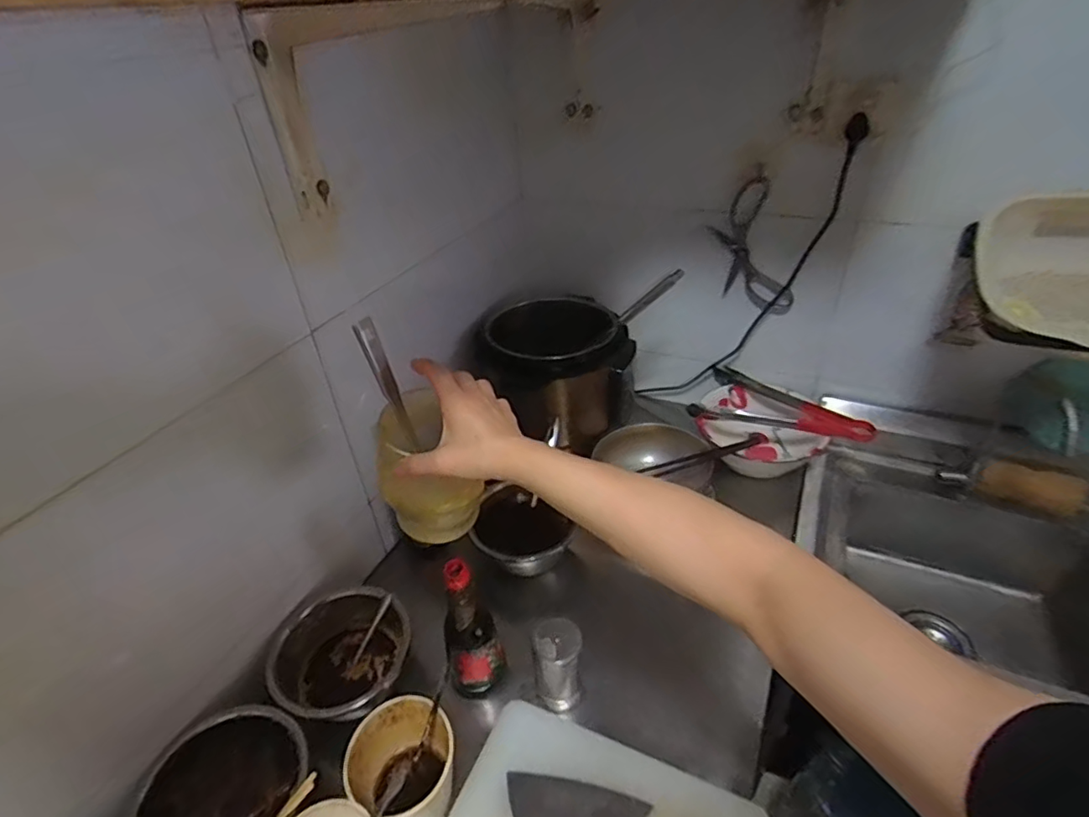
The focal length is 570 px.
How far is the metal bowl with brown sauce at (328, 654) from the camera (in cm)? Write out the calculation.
Edge pixels: (267, 651), (409, 651)
True size across the view ~ 18.5 cm
Size in pixels = 409 - 267 = 142 px
Distance = focal length * true size / size in pixels = 570 * 18.5 / 142 = 74.3 cm
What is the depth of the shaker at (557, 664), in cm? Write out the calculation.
Edge pixels: (557, 617), (557, 713)
True size across the view ~ 12.1 cm
Size in pixels = 713 - 617 = 96 px
Distance = focal length * true size / size in pixels = 570 * 12.1 / 96 = 71.8 cm
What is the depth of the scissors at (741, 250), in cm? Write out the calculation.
Edge pixels: (759, 163), (788, 311)
True size across the view ~ 26.0 cm
Size in pixels = sqrt((788 - 759)**2 + (311 - 163)**2) = 151 px
Distance = focal length * true size / size in pixels = 570 * 26.0 / 151 = 98.1 cm
